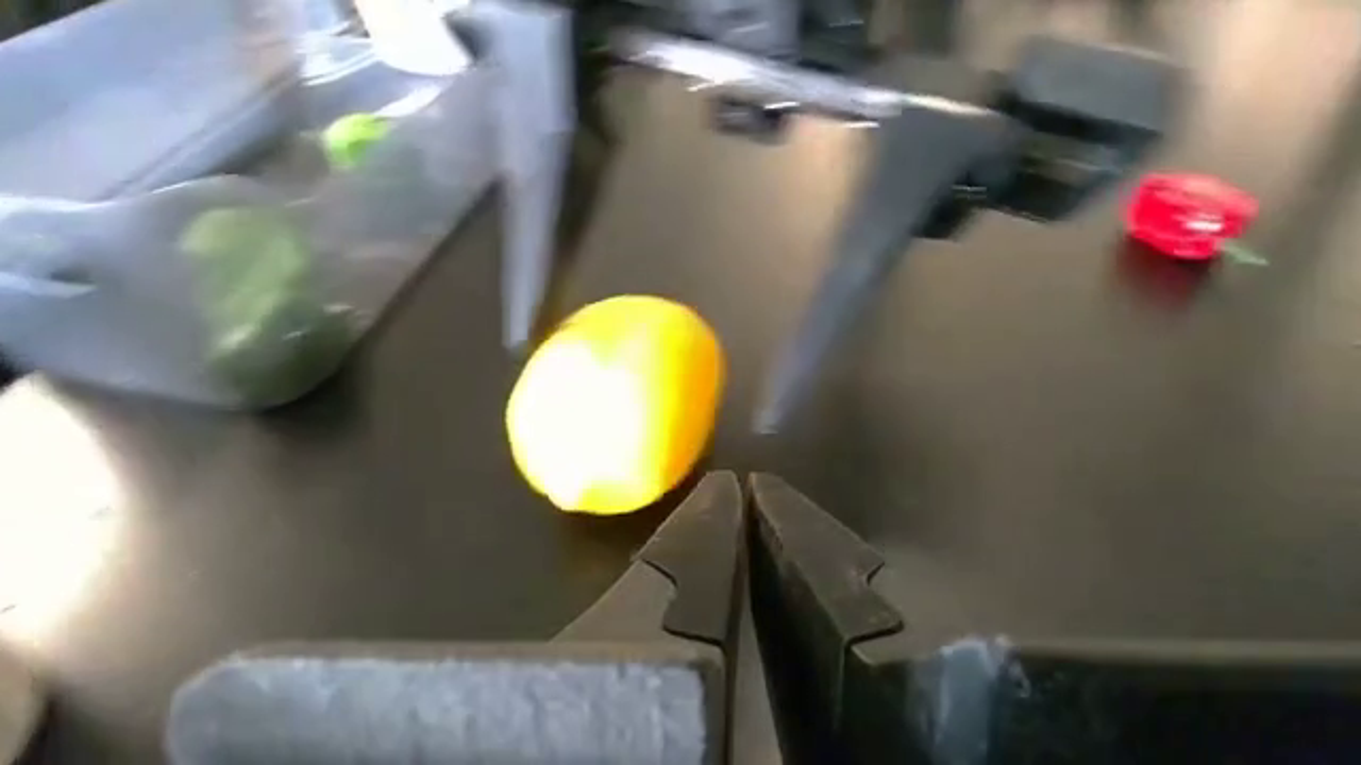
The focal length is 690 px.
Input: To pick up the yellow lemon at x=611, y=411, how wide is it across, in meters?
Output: 0.061
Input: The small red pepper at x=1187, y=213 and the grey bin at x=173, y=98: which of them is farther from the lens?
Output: grey bin
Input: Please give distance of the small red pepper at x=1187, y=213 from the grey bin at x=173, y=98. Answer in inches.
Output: 16.2
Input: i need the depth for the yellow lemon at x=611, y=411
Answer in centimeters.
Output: 15.5
